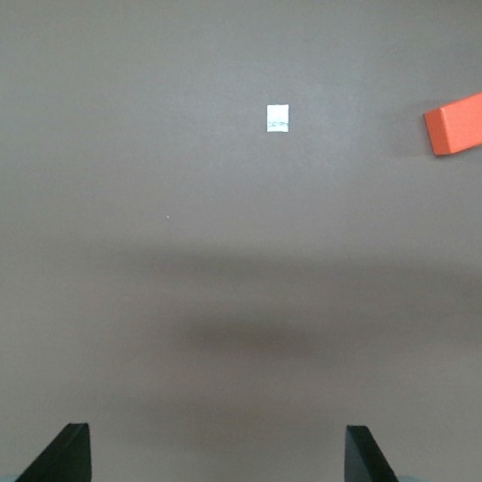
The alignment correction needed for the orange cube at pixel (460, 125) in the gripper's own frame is 0.23m to the right and 0.19m up.
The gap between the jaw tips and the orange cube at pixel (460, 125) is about 0.42m.
